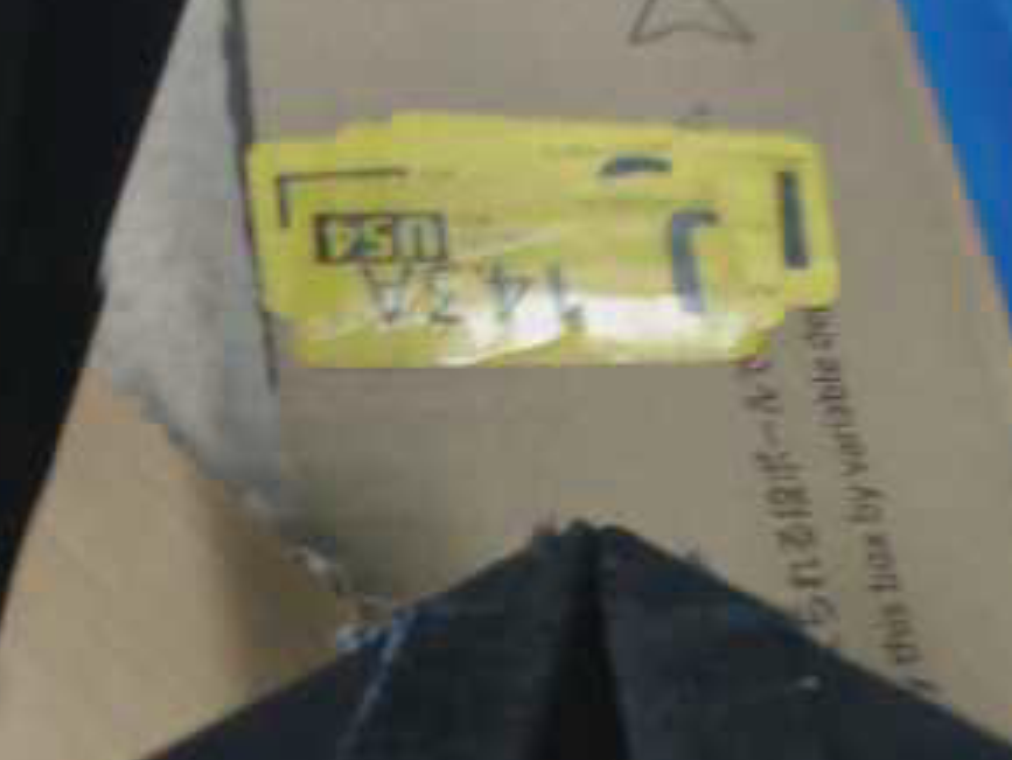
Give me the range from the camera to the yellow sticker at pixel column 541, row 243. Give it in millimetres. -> About 240 mm.
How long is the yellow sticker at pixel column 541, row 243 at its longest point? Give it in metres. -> About 0.061 m.
